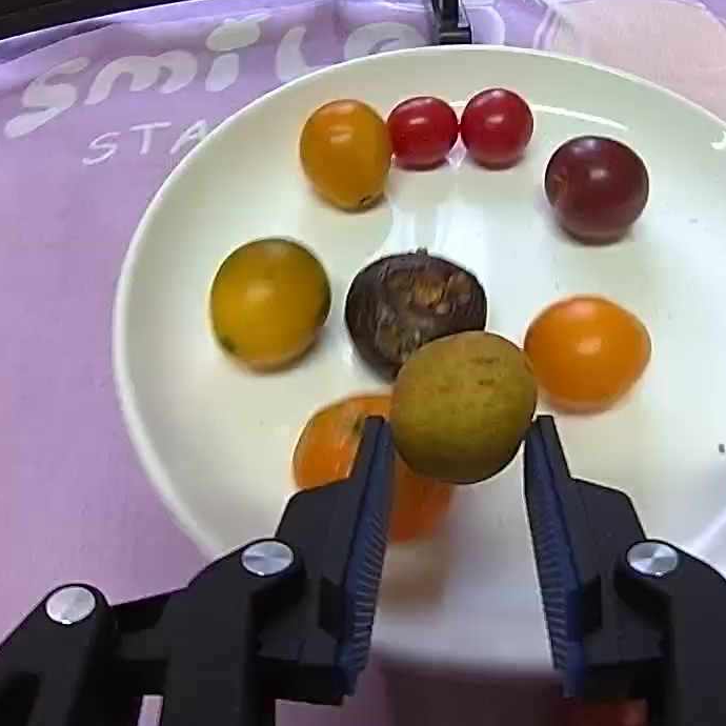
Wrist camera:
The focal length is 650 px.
(1) The greenish-yellow fruit at pixel (x=464, y=407) is the target. Which way does the dark plum have to move in the image to reach it, right or left?
Solution: left
(2) To bring the dark plum over to the greenish-yellow fruit at pixel (x=464, y=407), does the robot need to move it down or up in the image?
Solution: down
(3) relative to the camera, is the dark plum farther or closer than the greenish-yellow fruit at pixel (x=464, y=407)?
Solution: farther
(4) Is the dark plum wider than 20 mm across? Reply YES or NO.
Solution: YES.
